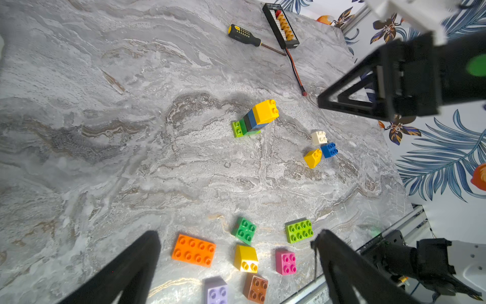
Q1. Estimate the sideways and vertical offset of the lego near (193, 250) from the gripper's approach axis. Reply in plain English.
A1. To center the lego near (193, 250) on the tool axis, the gripper moves 7.2 centimeters left and 17.1 centimeters down.

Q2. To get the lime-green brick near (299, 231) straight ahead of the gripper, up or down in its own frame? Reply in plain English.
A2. To aim directly at the lime-green brick near (299, 231), the end effector must shift, in its own frame, down.

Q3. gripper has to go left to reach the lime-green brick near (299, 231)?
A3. No

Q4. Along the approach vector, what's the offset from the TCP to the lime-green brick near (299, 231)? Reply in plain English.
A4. Measured along the approach axis, the fingertips are short of the lime-green brick near (299, 231) by 17.6 centimeters.

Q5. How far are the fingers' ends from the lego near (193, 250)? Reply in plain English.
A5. Right now, the lego near (193, 250) is 21.3 centimeters from the gripper tips.

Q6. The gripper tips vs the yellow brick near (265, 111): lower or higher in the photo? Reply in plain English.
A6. The gripper tips are lower in the photo.

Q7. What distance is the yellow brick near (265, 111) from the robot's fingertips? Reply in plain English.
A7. The yellow brick near (265, 111) is located 23.7 centimeters from the end effector's fingertips.

